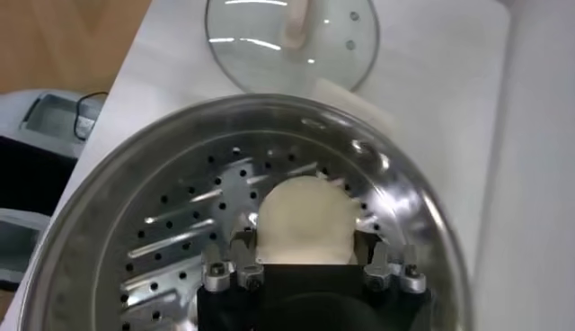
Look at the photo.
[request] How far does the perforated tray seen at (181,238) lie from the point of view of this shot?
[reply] roughly 27.1 cm
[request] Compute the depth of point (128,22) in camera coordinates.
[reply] roughly 118.8 cm
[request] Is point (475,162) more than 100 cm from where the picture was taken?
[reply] no
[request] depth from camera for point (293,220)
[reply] roughly 21.9 cm
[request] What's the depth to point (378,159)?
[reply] roughly 23.7 cm
